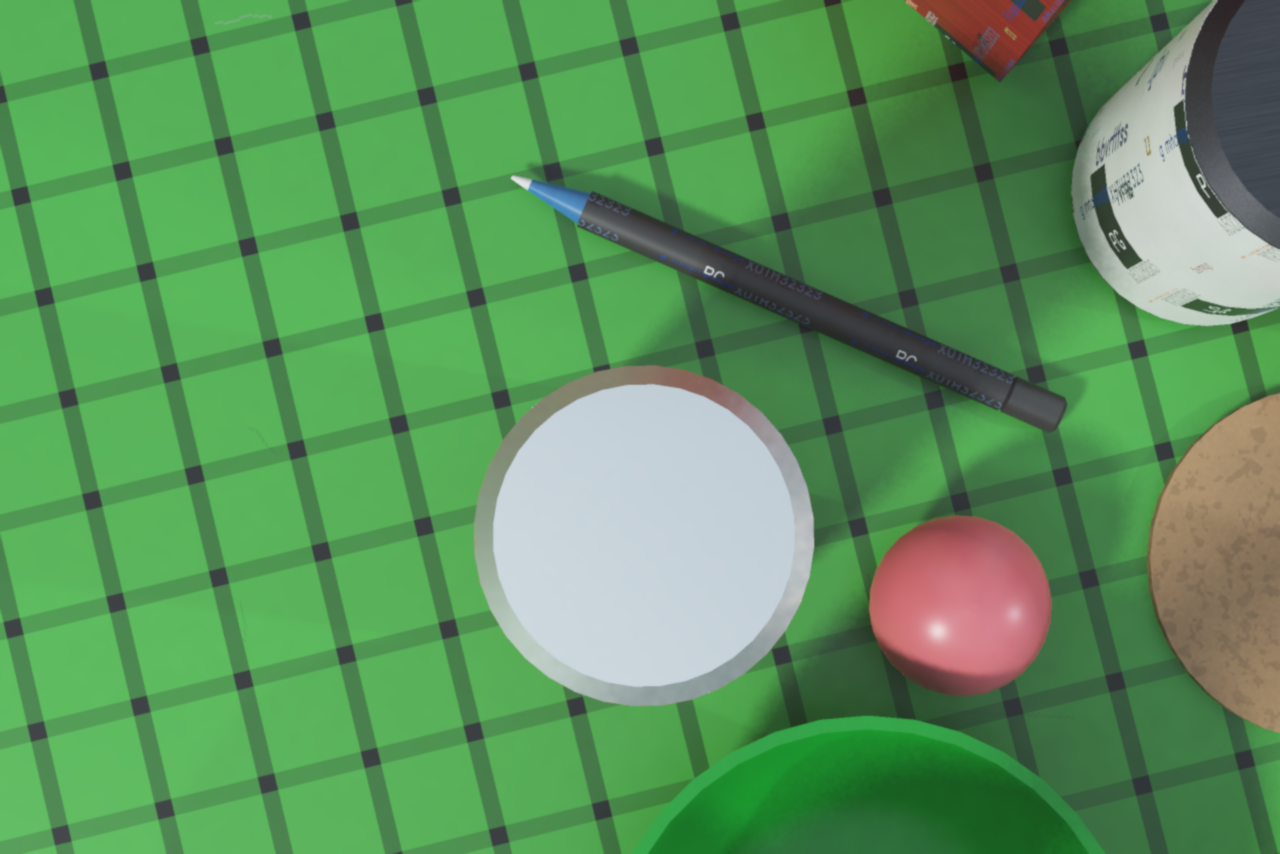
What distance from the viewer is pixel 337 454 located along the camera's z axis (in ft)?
1.769

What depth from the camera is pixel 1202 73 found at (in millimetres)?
423

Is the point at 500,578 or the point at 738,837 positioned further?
the point at 738,837

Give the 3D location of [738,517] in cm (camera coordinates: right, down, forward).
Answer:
(1.9, 1.7, 41.6)

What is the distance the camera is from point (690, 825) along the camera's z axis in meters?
0.508

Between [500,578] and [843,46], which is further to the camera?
[843,46]

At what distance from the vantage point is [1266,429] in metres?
0.535

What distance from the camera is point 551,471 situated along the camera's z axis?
41.7 centimetres

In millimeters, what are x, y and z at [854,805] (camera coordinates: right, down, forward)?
(52, 92, 527)

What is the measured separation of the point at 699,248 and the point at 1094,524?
0.392 ft

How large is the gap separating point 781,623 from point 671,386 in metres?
0.050

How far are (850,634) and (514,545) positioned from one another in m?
0.145

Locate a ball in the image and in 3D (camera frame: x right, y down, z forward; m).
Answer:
[960,605], at (0.073, 0.041, 0.495)

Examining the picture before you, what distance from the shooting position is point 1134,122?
470 millimetres

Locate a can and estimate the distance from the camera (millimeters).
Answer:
(643, 535), 416 millimeters

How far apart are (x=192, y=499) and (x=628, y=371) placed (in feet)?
0.535

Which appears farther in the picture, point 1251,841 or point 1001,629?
point 1251,841

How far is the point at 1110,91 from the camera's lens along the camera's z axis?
0.544 m

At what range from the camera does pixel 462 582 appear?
1.764ft
